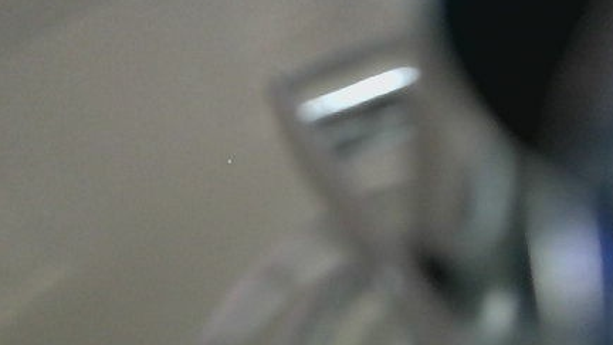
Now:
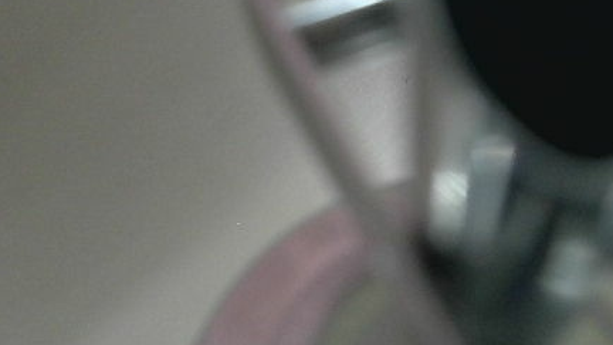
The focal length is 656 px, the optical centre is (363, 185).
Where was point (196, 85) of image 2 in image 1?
[183, 282]
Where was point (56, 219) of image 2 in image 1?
out of view
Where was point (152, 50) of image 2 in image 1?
[139, 239]
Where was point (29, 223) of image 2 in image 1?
out of view
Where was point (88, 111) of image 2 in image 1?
[68, 291]
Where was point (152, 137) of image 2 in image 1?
[133, 330]
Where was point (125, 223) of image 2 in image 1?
out of view
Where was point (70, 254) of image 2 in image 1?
out of view
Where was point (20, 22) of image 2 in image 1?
[11, 192]
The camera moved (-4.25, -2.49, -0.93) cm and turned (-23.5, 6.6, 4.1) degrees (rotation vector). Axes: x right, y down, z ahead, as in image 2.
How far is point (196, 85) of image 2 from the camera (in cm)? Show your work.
Match in image 1: (183, 282)
Lens distortion: small
Corrected for the turn = (183, 282) rotated by (23.5, -6.6, -4.1) degrees = (91, 23)
Disparity in x = 91 - 196 = -105 px
Pixels from centre = 91 - 363 = -272 px
Depth = (focal length * move right - pixels from centre * move ahead) / disparity = (656 * (-4.25) - (-272) * (-0.93)) / (-105) = (-2788 - 252.96) / (-105) = -3040.96 / (-105) = 29.0 cm
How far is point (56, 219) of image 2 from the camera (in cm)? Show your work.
Match in image 1: out of view, so can't triangulate
Estimated depth ≈ 29.4 cm
